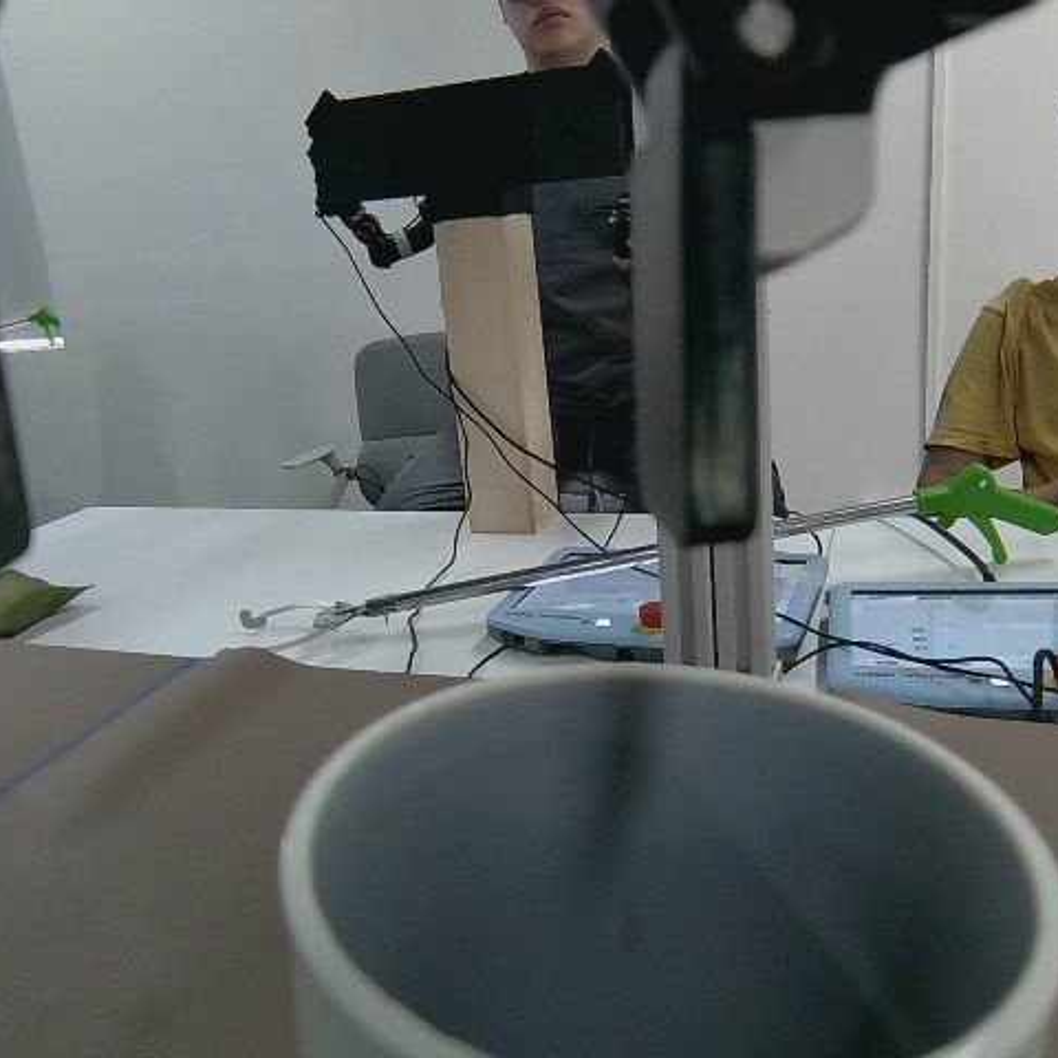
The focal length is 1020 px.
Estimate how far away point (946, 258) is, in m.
2.250
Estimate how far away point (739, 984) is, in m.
0.151
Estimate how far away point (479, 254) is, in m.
1.226
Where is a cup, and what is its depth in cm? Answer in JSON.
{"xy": [622, 860], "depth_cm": 15.3}
